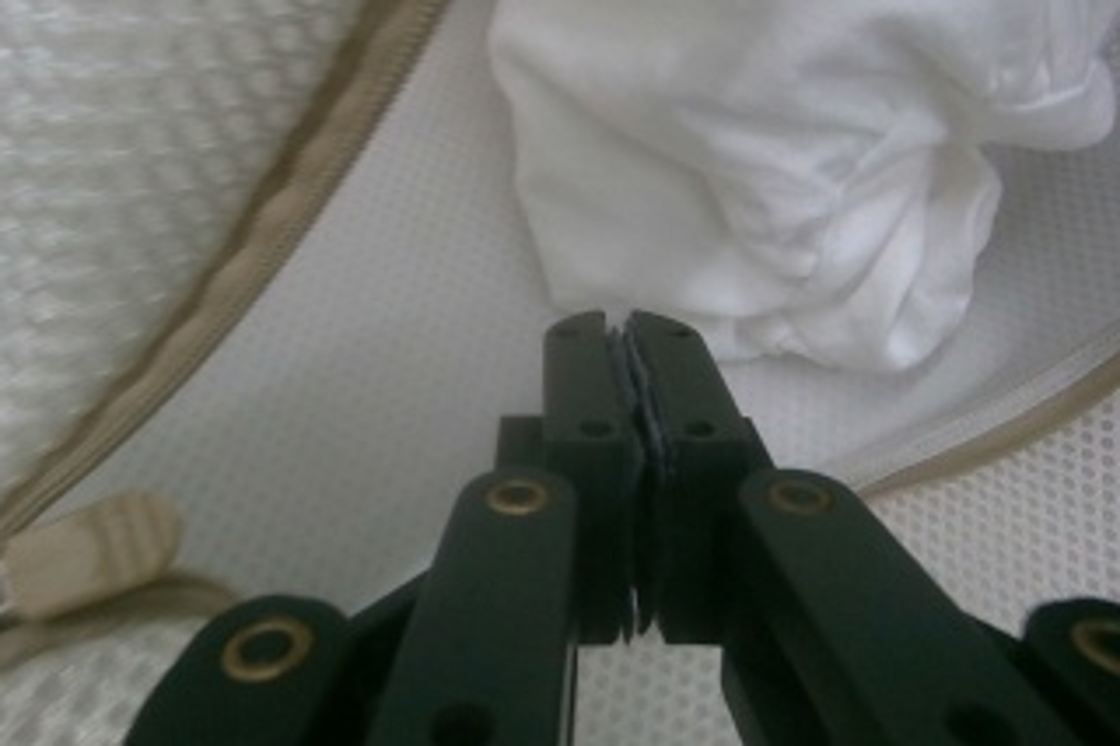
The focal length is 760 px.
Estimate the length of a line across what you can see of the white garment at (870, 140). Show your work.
Real span ≈ 11.8 cm
Edge pixels: (516, 140), (1097, 140)
Apparent span = 1097 - 516 = 581 px
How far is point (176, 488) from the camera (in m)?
0.147
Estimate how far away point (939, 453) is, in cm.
16.9
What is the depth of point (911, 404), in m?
0.175
